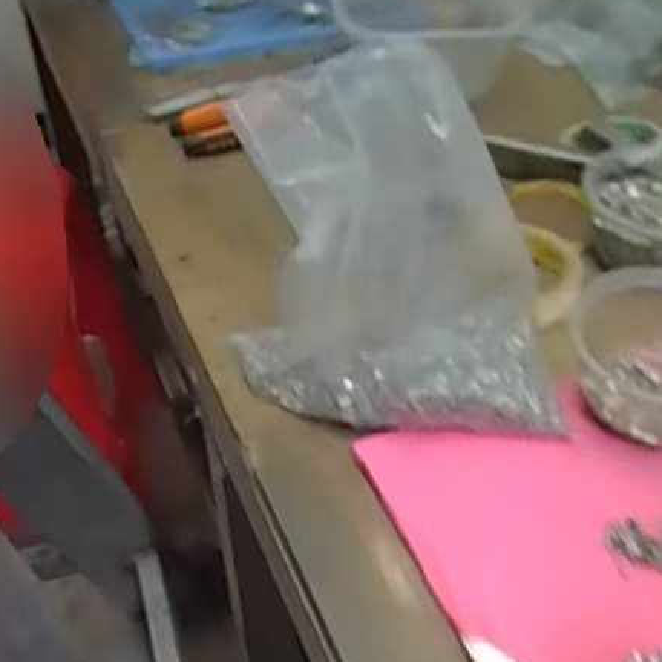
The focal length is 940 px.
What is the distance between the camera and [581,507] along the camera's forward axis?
19.94 inches

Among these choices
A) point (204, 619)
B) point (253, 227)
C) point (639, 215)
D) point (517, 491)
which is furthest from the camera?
point (204, 619)

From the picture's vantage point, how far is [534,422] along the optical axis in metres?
0.542

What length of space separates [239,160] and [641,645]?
0.499 metres

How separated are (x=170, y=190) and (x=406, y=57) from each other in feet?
1.087

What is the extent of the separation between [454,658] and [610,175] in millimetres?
389

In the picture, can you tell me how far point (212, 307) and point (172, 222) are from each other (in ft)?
0.519

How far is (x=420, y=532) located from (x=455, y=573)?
0.103 feet

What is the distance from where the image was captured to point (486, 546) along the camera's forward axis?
495 millimetres

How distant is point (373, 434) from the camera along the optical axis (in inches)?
21.89

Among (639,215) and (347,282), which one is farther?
(639,215)

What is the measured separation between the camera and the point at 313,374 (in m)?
0.576

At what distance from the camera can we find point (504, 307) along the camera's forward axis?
0.589 meters

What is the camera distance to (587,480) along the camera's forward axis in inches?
20.46

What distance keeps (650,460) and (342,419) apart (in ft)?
0.602

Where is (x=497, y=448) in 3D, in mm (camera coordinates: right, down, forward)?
(96, 68, 536)

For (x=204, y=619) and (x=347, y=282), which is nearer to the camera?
(x=347, y=282)

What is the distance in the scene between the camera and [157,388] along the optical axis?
1358 millimetres

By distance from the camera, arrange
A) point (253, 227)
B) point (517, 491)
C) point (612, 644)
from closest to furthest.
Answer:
1. point (612, 644)
2. point (517, 491)
3. point (253, 227)

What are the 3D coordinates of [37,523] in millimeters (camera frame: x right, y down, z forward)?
(-348, 229, 1135)

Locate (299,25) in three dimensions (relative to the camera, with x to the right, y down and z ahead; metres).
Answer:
(-0.029, -0.290, 0.920)

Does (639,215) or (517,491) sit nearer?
(517,491)

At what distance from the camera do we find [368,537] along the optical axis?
513mm
